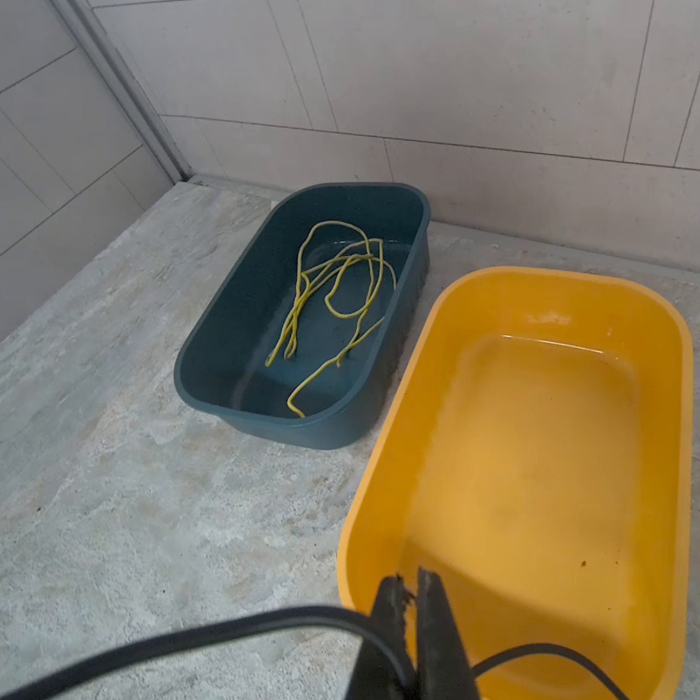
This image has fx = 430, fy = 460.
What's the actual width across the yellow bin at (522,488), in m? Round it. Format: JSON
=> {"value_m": 0.16}
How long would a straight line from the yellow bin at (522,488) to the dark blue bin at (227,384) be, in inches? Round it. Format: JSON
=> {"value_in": 10}
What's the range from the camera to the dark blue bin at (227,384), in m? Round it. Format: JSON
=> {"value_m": 0.38}
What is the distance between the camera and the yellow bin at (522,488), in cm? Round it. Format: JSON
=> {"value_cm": 29}
